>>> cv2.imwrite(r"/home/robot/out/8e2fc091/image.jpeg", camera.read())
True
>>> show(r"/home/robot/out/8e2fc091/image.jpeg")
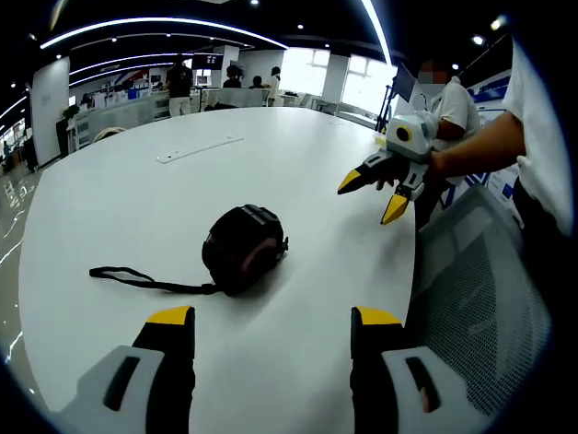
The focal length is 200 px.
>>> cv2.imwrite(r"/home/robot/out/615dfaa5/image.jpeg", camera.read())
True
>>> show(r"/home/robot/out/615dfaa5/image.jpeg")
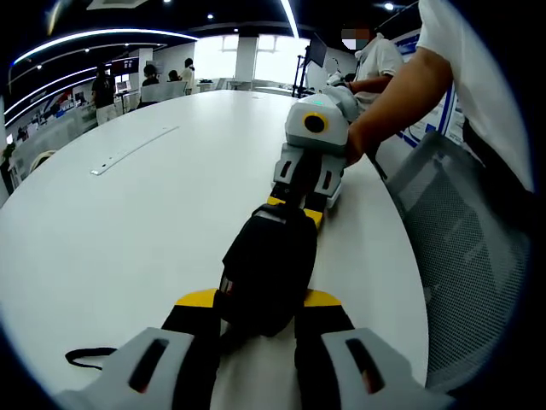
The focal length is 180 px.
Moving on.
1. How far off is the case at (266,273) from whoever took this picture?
Close to 0.08 meters.
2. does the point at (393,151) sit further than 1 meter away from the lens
Yep
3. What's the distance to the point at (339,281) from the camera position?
0.16 meters from the camera.
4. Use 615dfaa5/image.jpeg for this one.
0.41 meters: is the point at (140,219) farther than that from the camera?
Nope
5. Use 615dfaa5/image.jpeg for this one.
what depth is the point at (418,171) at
The camera is 0.27 meters from the point at (418,171).
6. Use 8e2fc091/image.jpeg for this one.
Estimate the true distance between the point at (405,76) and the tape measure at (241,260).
They're about 2.47 meters apart.
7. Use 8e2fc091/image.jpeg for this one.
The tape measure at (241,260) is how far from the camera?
Around 0.16 meters.
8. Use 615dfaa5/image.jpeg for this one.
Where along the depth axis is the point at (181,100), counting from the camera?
It's roughly 0.89 meters from the lens.
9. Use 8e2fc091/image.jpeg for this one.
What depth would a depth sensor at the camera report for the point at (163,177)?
0.35 meters.
